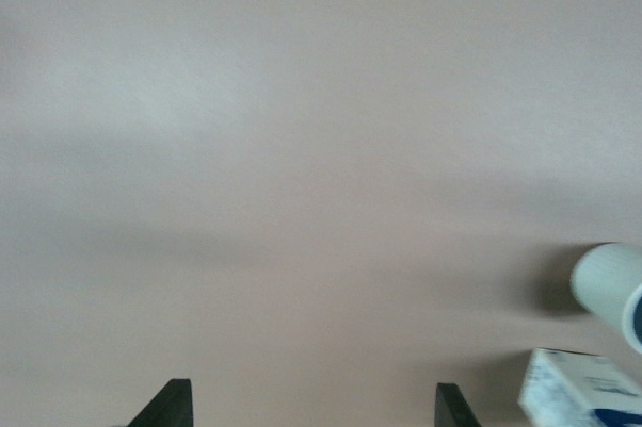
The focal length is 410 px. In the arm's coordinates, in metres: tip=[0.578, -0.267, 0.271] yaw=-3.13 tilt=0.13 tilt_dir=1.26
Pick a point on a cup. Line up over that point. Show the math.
Cup: pixel (625, 282)
Spot straight below the gripper: (341, 253)
Error right in the picture ≈ 0.245 m
Error up in the picture ≈ -0.010 m
Picture right, in the arm's axes = (cos(yaw), sin(yaw)) = (cos(-3.13), sin(-3.13)) = (-1.000, -0.012)
Picture up, in the arm's axes = (-sin(yaw), cos(yaw)) = (0.012, -1.000)
Move = error right · picture right + error up · picture up = 0.245 · (-1.000, -0.012) + (-0.010) · (0.012, -1.000) = (-0.245, 0.007) m
New position = tip + move = (0.578, -0.267) + (-0.245, 0.007) = (0.333, -0.260) m
Length of the move = √((-0.245)² + 0.007²) = 0.245 m
Lined up already (within 0.02 m)? 0.245 ≥ 0.02, so no
